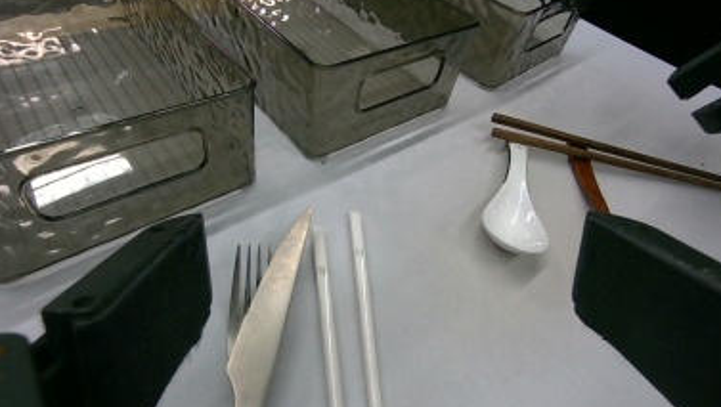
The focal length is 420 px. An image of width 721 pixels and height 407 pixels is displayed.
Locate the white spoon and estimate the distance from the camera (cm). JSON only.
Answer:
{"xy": [513, 216], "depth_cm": 27.5}

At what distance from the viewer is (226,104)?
0.710ft

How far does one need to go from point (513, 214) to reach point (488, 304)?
0.067 m

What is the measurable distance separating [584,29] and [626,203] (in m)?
0.322

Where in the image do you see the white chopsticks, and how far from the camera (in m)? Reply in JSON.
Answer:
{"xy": [366, 320], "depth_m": 0.223}

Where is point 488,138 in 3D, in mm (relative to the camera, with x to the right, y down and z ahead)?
(108, -55, 349)

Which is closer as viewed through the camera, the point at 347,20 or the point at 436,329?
the point at 436,329

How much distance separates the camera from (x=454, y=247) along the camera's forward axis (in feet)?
0.879

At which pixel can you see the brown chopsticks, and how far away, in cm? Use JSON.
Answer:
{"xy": [624, 159], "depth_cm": 34.1}

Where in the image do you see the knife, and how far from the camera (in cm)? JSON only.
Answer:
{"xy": [270, 323], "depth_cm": 19.6}

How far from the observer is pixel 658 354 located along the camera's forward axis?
0.238 ft

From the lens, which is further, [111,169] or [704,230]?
[704,230]

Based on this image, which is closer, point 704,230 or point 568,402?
point 568,402

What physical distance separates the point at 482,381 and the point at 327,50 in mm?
318

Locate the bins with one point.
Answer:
(337,58)

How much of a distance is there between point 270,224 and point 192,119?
0.263 ft

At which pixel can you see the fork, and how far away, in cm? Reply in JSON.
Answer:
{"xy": [243, 287], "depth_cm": 22.8}

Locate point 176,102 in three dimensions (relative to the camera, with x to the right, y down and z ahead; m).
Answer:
(-0.142, -0.078, 0.319)

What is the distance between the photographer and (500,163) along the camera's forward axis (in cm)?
33.0

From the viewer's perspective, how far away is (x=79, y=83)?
12.49 inches

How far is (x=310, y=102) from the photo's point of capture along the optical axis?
264 mm

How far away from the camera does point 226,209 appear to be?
0.261 meters

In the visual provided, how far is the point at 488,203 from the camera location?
11.75 inches
